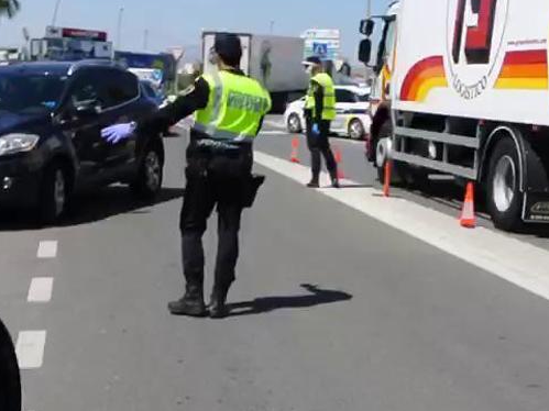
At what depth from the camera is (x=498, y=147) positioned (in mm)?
12262

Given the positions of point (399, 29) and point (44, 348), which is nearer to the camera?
point (44, 348)

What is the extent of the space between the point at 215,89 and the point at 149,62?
58932 millimetres

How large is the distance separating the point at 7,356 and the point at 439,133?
35.8 ft

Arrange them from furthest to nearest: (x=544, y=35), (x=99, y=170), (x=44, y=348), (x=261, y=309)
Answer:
(x=99, y=170) > (x=544, y=35) > (x=261, y=309) > (x=44, y=348)

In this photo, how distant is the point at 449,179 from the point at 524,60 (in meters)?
7.55

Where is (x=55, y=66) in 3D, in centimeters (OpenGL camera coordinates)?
(-259, 165, -1311)

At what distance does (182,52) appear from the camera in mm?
66608

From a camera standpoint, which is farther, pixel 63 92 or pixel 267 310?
pixel 63 92

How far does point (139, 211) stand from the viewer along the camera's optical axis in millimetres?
13193

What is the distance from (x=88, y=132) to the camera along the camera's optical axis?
12.6 meters

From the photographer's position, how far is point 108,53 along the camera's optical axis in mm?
55257

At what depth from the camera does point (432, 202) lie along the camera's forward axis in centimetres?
1508

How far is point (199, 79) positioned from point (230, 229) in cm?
104

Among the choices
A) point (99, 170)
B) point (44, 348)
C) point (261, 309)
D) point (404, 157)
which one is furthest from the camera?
point (404, 157)

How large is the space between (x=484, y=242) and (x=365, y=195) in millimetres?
4477

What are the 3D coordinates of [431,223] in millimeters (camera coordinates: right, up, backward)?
(1827, -211, -12691)

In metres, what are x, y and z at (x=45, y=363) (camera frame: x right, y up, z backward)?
(-1.29, -0.89, -6.28)

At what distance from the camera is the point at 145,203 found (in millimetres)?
13975

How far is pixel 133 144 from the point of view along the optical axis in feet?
44.9

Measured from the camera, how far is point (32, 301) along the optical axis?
26.3 feet

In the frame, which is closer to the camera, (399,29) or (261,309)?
(261,309)

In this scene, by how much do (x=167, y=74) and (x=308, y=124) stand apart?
1795 inches
